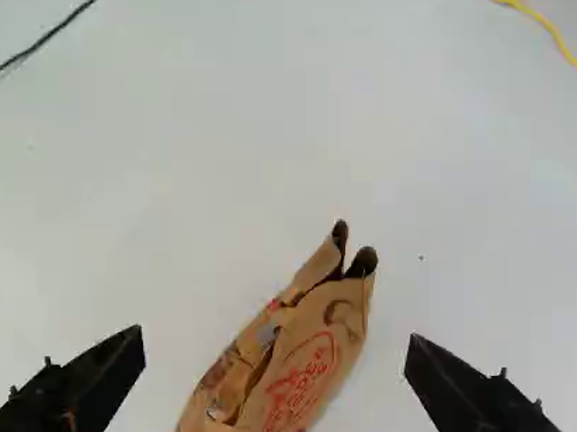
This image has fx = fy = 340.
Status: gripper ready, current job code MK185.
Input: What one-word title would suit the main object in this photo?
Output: Bag
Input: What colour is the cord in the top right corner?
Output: The cord is yellow.
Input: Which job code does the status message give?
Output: Job code MK185
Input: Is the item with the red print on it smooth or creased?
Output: It is creased and crumpled.
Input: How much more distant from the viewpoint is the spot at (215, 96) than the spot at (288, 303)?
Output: Approximately 516 mm.
